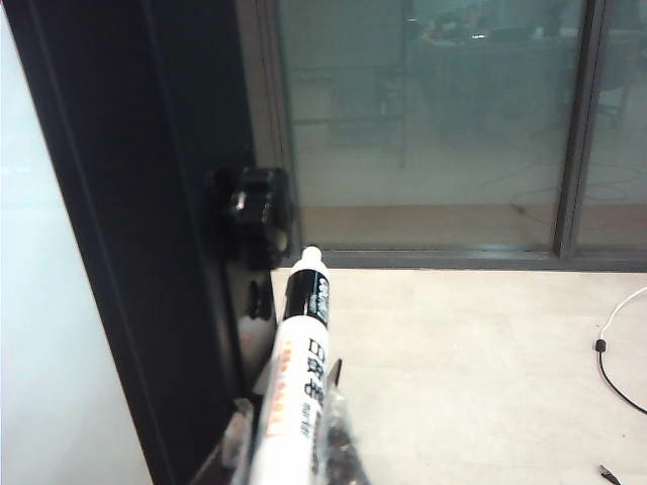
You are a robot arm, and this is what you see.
Along the camera's viewing axis, the small black bracket at pixel (249, 202) is nine centimetres out.
The camera sees the surface at (536, 349) at a depth of one hundred thirty-eight centimetres.
The distance of the surface at (536, 349) from the surface at (353, 252) is about seventy-six centimetres.
The surface at (297, 161) sits one hundred seventy-five centimetres from the camera.
